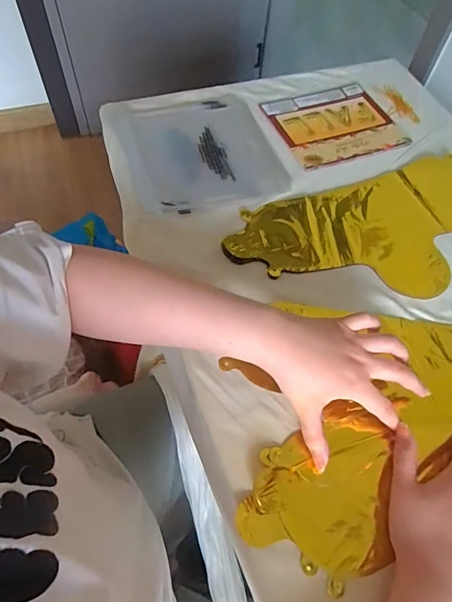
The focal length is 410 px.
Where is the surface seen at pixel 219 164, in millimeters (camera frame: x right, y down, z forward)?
(-10, -198, 587)

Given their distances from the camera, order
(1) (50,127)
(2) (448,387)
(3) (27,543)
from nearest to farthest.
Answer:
1. (3) (27,543)
2. (2) (448,387)
3. (1) (50,127)

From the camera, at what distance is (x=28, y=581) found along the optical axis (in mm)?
220

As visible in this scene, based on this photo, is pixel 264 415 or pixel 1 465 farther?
pixel 264 415

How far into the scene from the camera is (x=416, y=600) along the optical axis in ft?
0.985

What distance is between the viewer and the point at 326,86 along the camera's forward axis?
2.335 feet

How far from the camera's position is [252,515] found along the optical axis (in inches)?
14.11

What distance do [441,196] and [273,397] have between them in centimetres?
43.4

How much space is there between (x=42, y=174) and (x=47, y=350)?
182.3 cm

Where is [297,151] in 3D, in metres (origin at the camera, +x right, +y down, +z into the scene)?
(0.109, -0.228, 0.616)

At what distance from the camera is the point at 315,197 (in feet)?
1.848

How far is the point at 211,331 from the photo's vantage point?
14.30 inches

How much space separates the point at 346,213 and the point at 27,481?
1.567 feet

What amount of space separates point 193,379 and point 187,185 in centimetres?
27.5

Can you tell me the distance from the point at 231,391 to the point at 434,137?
545 mm

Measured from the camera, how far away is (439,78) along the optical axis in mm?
939

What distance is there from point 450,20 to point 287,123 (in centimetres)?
52.6

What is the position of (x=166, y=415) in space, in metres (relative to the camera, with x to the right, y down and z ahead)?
(-0.094, 0.182, 0.643)

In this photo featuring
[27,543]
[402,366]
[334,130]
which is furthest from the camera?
[334,130]

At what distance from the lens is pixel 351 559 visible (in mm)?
346

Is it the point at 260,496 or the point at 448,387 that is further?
the point at 448,387

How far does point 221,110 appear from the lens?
0.644 m

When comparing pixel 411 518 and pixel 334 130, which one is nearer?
pixel 411 518
